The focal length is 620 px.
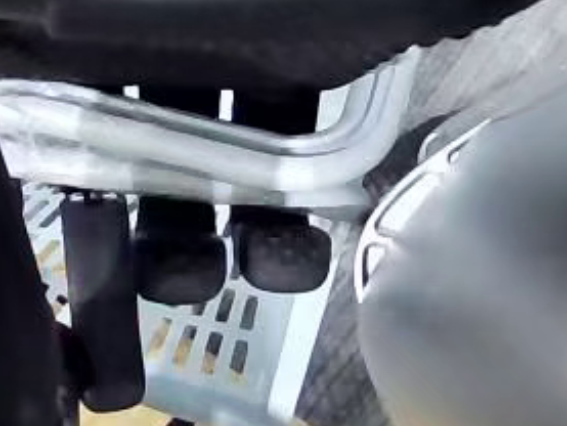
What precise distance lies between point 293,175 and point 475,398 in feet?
0.14

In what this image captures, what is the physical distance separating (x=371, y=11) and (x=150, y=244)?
7.6cm

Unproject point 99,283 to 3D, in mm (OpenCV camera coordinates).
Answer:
(-35, 14, 116)

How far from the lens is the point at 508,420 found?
0.312ft

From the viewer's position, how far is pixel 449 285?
4.77 inches

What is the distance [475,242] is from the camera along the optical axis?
0.12 m

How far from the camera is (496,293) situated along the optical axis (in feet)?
0.36

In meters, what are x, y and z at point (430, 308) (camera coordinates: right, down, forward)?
(0.027, 0.018, 0.123)

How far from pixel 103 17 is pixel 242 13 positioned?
0.043ft

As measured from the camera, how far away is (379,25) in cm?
6.2

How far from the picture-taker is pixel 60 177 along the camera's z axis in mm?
96

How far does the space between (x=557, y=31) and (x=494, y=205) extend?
0.63 m

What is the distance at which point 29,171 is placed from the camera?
93mm

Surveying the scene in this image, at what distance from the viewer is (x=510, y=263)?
4.37 inches

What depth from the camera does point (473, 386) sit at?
10.3 centimetres

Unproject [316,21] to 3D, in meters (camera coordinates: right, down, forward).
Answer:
(0.003, -0.019, 0.060)
